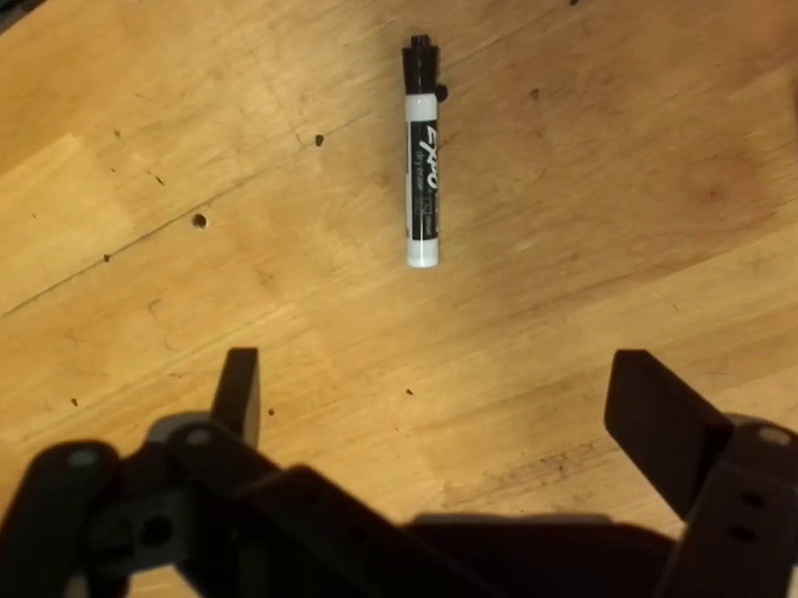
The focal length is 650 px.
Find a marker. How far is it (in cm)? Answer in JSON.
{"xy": [422, 153], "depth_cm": 34.4}
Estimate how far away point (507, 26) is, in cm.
33.2
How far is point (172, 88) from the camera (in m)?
0.38
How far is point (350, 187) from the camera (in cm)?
37.5
